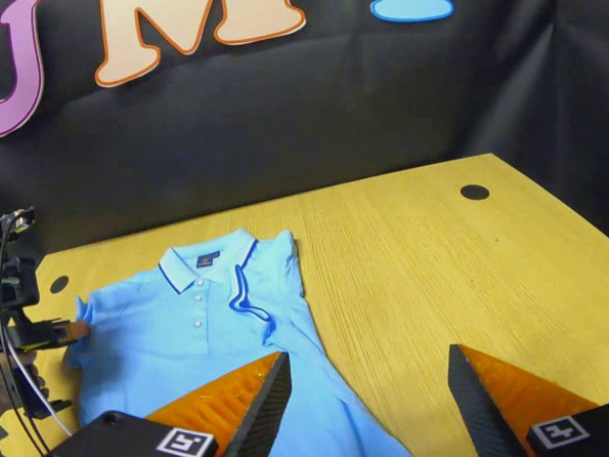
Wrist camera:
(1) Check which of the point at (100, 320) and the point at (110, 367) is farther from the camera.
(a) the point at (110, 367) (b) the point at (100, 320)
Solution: b
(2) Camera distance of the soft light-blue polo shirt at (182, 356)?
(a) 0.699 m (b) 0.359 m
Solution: b
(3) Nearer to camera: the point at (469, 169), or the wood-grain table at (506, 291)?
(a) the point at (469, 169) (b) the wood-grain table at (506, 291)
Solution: b
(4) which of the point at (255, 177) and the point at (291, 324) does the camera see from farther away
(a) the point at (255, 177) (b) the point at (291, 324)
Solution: a
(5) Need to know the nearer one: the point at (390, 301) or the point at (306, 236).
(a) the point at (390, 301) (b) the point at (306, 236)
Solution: a
